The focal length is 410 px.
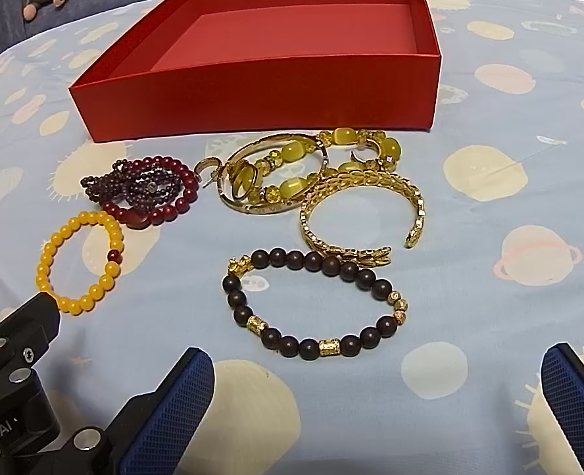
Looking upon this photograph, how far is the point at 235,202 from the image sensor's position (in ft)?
0.69

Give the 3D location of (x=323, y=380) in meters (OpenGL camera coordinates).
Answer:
(0.010, -0.053, -0.144)

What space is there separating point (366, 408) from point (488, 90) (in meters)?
0.23

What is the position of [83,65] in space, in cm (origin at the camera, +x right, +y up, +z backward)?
(-24.8, 19.1, -39.5)

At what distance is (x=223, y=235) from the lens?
0.653ft

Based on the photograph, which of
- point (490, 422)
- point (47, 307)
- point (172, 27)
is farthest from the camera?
point (172, 27)

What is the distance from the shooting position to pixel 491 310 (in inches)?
5.86

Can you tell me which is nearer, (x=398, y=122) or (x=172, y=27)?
(x=398, y=122)

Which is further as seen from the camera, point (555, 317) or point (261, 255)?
point (261, 255)

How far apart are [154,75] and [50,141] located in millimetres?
141

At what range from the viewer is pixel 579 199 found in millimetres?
177

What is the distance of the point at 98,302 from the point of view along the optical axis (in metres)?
0.18

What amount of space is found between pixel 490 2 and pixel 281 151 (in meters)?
0.36

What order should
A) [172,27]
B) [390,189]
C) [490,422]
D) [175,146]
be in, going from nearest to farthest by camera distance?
[490,422] < [390,189] < [175,146] < [172,27]

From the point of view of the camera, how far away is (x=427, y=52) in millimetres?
238

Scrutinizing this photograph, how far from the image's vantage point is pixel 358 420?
0.434ft

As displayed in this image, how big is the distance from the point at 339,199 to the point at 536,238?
0.10m

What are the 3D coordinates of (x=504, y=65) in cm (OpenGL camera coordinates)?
(16.5, 14.1, -27.4)

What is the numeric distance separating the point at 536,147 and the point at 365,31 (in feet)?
0.65

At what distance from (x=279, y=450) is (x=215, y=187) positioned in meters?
0.14

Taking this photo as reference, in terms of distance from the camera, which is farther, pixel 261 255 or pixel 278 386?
pixel 261 255

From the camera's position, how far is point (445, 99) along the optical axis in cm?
24.8

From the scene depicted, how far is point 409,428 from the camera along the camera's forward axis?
127mm
